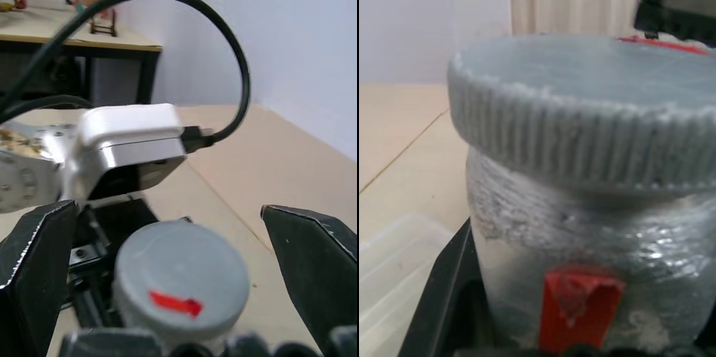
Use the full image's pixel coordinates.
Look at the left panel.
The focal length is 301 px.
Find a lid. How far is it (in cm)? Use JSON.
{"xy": [181, 280], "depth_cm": 10.4}
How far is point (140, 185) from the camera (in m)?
0.148
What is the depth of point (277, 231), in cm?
9.5
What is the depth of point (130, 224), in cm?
16.8
